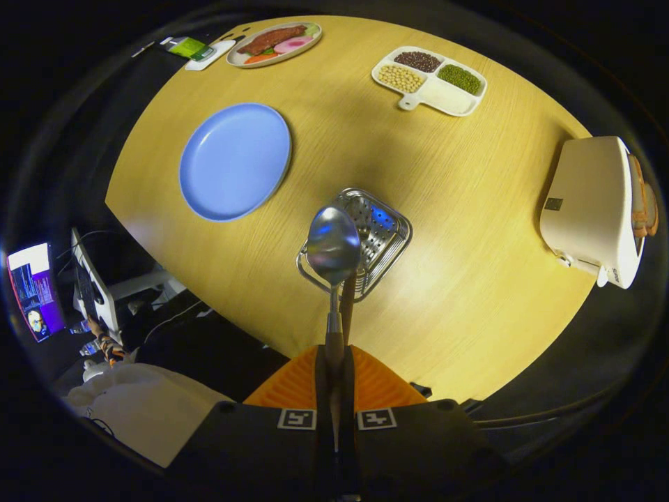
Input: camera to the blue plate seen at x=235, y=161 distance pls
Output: 11.7 in
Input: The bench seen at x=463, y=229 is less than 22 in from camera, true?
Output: yes
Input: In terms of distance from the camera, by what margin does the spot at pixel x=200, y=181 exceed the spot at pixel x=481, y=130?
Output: 3.0 in
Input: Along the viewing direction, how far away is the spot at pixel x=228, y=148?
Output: 11.6 in
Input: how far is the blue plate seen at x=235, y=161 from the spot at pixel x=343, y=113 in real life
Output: 6.9 in
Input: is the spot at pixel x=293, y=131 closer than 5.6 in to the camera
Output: no
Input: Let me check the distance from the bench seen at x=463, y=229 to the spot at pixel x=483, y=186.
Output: 3.0 in
